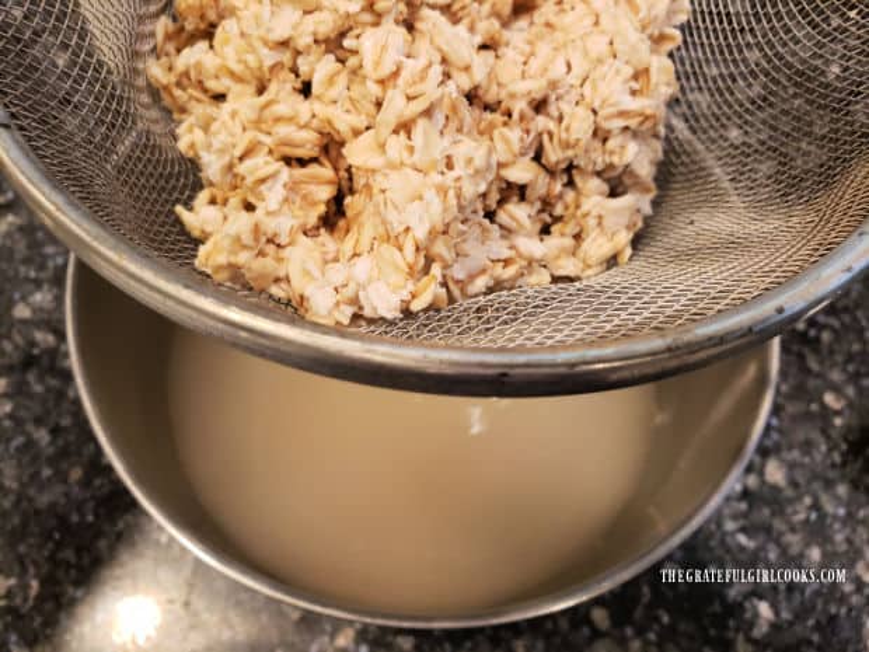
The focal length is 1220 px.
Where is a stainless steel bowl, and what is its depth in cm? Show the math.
Location: (168, 495)
Edge pixels: (90, 417), (723, 495)
Size in pixels = sqrt((723 - 90)^2 + (495 - 417)^2) = 638 px
Actual size: about 18.3 cm
Depth = focal length * actual size / size in pixels = 1220 * 18.3 / 638 = 35.0 cm
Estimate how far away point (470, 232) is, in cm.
31.3
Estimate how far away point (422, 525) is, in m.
0.354
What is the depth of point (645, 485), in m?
0.358
